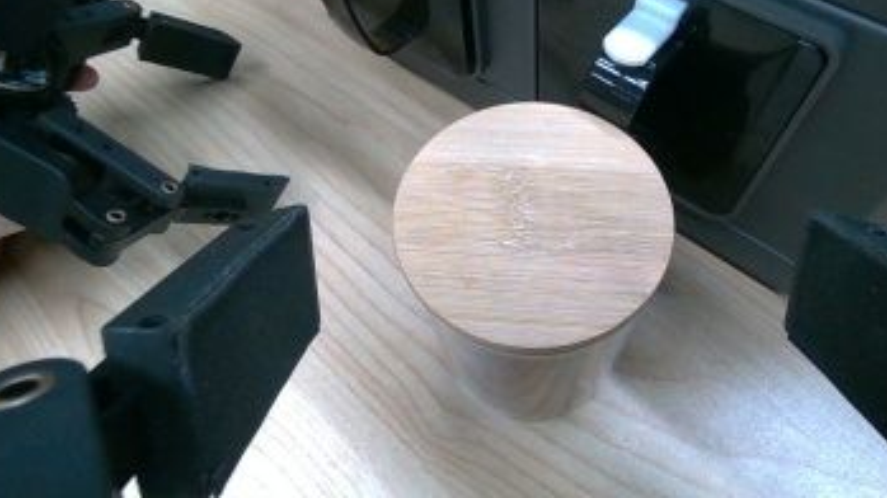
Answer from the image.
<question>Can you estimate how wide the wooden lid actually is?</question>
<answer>2.6 inches</answer>
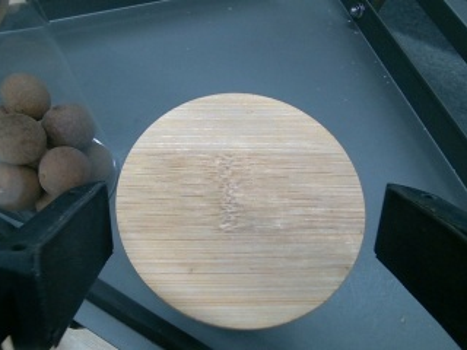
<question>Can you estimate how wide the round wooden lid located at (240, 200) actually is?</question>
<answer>2.6 inches</answer>
